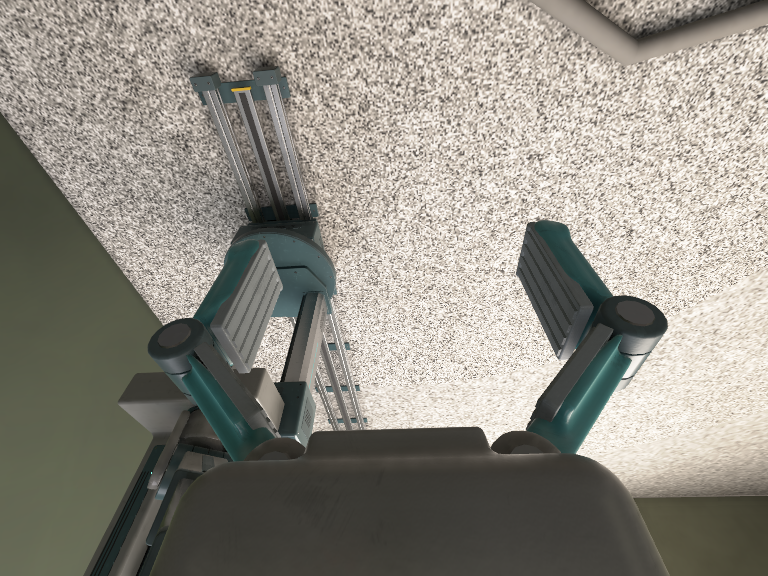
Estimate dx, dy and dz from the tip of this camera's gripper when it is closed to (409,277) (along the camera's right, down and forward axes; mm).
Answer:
(119, -38, 1527)

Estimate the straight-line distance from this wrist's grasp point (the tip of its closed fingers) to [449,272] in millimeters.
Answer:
1537

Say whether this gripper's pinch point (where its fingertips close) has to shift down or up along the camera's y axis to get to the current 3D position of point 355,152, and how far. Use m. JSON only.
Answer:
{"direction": "up", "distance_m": 0.485}

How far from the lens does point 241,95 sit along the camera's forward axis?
1115mm

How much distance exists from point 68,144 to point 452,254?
60.65 inches

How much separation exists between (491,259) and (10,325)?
1.838m

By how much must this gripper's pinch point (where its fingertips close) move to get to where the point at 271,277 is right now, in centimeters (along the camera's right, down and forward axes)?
(-4.8, 0.9, -0.2)

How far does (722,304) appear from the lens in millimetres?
1766

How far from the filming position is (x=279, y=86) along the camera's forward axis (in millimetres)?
1111

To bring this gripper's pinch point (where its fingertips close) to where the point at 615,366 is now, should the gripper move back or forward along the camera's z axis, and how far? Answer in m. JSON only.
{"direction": "back", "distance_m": 0.050}

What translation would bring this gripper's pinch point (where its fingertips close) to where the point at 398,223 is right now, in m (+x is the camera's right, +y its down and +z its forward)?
(0.057, -0.261, 1.326)

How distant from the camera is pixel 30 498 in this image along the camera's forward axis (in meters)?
1.207

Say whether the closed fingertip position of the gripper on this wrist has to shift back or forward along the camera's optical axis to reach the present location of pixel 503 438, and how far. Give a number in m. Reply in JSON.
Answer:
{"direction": "back", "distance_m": 0.068}

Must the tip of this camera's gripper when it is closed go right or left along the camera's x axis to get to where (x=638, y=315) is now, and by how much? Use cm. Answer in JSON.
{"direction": "right", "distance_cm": 6.0}

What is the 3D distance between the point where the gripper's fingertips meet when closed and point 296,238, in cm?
115.6

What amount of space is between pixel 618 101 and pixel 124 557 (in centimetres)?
183.2

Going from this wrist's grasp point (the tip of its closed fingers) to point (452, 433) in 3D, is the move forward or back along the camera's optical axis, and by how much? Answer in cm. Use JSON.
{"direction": "back", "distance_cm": 7.5}

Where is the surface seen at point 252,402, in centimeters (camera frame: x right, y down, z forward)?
(-3.0, 2.6, 7.9)

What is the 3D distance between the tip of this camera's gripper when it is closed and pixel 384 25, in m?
1.161

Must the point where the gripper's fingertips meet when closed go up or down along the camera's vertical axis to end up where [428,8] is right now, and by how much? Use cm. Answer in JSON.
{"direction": "up", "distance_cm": 78.8}
